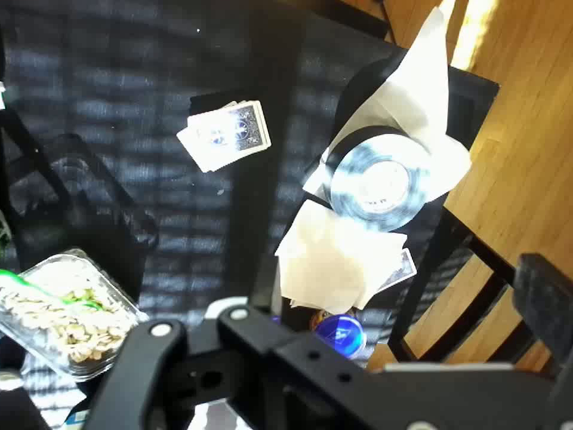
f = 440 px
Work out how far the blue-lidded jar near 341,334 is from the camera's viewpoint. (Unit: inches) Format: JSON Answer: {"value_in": 28.7}
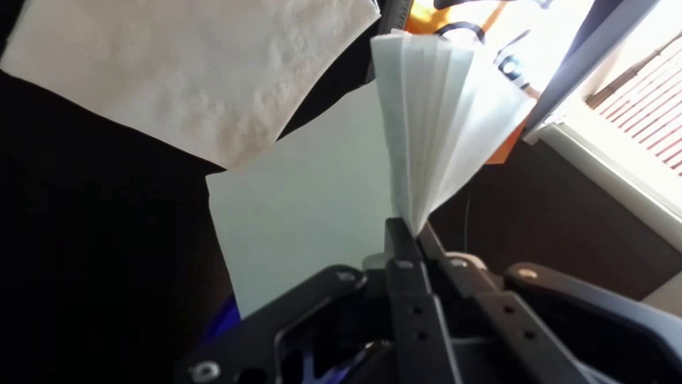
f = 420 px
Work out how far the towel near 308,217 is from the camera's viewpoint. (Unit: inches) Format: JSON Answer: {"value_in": 8.4}
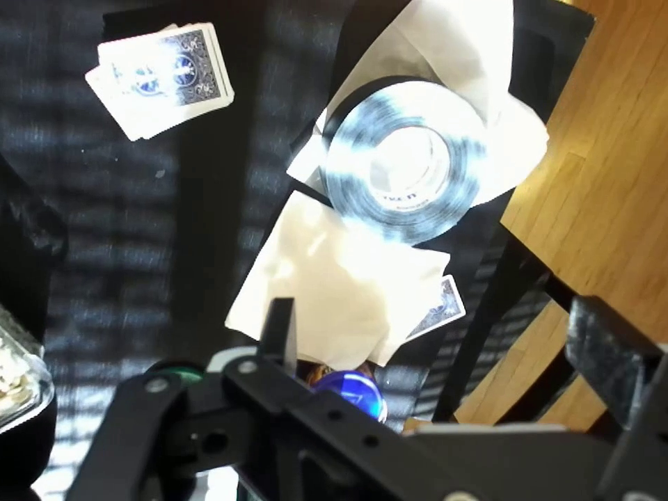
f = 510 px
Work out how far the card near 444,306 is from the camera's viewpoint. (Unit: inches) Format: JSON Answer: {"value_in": 24.1}
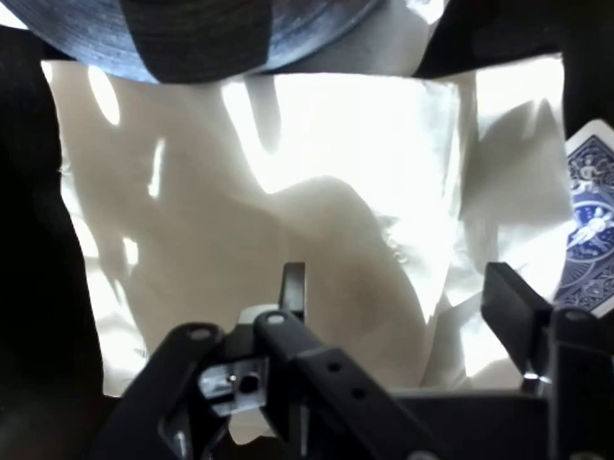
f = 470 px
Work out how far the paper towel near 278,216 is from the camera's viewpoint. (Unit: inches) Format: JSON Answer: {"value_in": 7.9}
